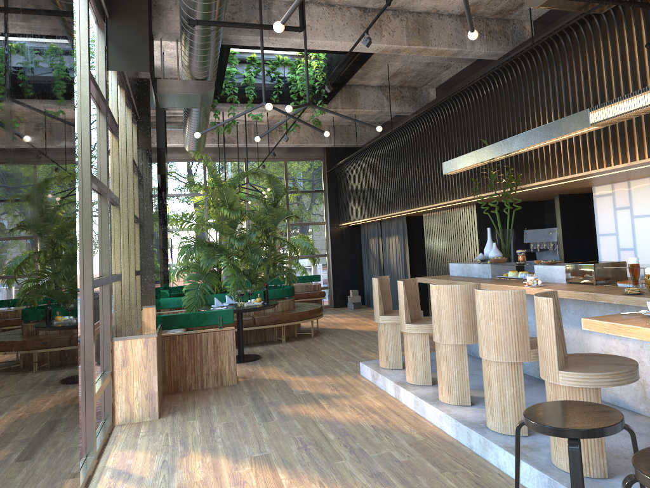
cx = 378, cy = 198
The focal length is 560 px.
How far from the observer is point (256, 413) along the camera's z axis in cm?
518

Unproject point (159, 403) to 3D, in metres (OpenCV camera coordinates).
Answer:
(-2.10, 1.97, 5.41)

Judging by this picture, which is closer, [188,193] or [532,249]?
[532,249]

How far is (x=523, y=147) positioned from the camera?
17.7 feet

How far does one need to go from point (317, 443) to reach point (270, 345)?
4.79 meters

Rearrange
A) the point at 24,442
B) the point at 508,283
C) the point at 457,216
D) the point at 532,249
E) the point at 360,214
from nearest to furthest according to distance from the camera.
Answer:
the point at 24,442
the point at 508,283
the point at 532,249
the point at 457,216
the point at 360,214

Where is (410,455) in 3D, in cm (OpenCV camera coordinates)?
(22, 179, 394)

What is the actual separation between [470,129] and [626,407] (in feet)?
14.0

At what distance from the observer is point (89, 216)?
13.9ft

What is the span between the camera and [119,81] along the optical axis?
537 cm

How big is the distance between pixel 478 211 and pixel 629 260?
464 centimetres

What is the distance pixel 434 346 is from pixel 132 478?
15.9 ft

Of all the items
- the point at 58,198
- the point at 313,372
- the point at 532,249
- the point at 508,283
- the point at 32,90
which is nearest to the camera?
the point at 32,90

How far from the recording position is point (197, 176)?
13.4 m

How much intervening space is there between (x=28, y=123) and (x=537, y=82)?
18.9ft

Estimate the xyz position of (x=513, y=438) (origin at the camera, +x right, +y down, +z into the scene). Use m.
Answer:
(0.89, 1.59, 3.73)

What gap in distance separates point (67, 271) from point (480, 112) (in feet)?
20.9

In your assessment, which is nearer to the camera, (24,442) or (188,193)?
(24,442)

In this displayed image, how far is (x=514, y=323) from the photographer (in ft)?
12.4

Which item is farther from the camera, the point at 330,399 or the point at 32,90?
the point at 330,399

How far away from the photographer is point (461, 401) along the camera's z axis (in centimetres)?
454

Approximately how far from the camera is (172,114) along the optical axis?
1176 cm

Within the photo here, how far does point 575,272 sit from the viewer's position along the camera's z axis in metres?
4.70
